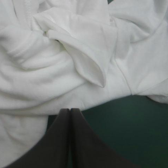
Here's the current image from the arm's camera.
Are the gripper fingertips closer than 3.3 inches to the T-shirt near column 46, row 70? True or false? true
